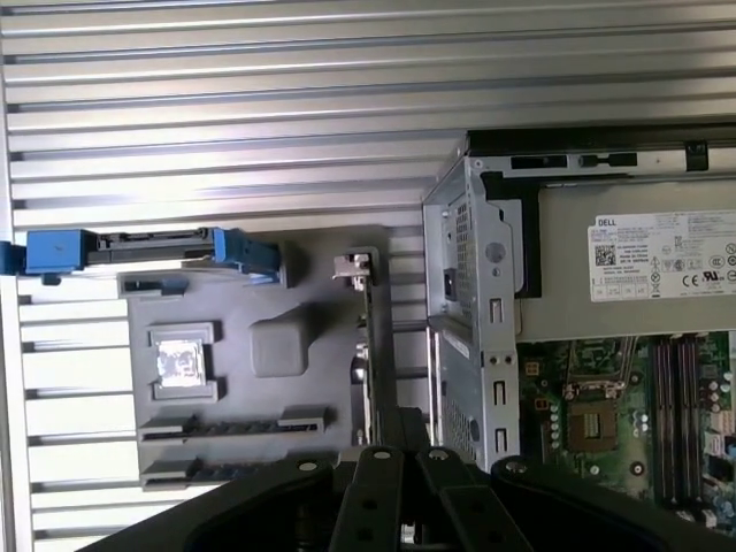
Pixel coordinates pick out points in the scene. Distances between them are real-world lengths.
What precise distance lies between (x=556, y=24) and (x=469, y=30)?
73mm

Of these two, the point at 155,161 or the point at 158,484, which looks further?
the point at 155,161

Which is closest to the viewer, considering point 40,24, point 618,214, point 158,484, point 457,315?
point 618,214

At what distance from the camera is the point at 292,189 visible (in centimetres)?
37.6

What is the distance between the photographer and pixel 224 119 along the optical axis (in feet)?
1.23

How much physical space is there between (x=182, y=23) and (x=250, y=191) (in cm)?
15.1

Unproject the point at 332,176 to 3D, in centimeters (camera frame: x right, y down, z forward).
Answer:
(-3.0, -8.7, 37.6)

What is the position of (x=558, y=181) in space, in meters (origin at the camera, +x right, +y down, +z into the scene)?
(0.091, -0.048, 0.218)

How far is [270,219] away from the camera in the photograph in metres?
0.38

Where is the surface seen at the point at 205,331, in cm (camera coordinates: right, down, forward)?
(-13.0, 4.0, 36.1)

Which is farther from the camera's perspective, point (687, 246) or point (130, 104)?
point (130, 104)

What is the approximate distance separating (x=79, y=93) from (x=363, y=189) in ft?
0.82

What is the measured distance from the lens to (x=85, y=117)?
37.4 centimetres

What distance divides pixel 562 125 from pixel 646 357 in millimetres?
203

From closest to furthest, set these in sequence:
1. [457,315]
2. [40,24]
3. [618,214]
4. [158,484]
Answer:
[618,214] → [457,315] → [158,484] → [40,24]

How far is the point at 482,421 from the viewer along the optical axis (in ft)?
0.69

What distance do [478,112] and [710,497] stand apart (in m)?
0.37

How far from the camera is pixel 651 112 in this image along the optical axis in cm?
37.7

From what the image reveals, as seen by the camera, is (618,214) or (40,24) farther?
(40,24)

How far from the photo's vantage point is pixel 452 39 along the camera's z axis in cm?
37.6

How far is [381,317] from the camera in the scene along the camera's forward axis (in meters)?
0.38

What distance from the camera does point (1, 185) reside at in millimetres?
374

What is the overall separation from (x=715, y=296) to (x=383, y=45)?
0.985ft
